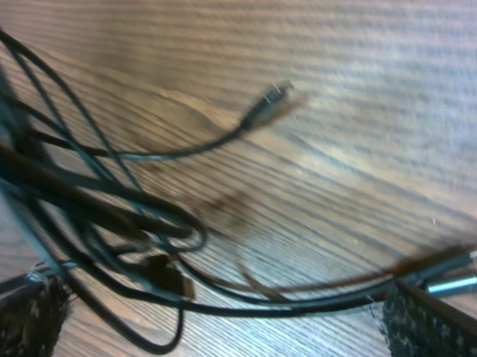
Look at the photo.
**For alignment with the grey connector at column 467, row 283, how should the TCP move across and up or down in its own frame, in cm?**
Right by 11.4 cm, then down by 3.9 cm

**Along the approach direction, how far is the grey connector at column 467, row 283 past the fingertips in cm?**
4.7 cm

